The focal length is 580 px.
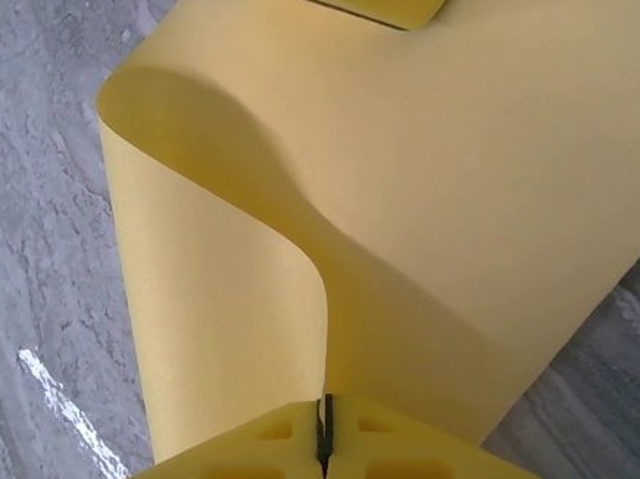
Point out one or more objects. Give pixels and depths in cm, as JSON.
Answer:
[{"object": "paper", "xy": [508, 197], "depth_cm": 8.7}]

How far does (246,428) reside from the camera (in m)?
0.08

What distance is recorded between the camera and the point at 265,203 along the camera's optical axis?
0.10 m

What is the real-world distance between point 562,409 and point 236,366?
5.4 cm

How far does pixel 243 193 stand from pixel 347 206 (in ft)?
0.07

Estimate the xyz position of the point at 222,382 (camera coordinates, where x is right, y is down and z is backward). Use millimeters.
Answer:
(-17, 26, -104)

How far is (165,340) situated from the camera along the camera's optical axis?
0.11 meters

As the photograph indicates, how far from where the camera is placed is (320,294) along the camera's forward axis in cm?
9.8

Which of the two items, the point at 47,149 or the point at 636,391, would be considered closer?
the point at 636,391

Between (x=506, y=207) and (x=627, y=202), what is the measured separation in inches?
0.65

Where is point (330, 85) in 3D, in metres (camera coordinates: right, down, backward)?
(0.002, -0.026, -0.097)

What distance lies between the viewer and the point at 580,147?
3.24 inches

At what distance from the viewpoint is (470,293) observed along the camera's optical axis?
9.0 cm

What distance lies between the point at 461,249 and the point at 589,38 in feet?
0.12

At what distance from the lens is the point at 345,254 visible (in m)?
0.10

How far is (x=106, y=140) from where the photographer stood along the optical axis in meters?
0.11

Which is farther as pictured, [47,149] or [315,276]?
[47,149]
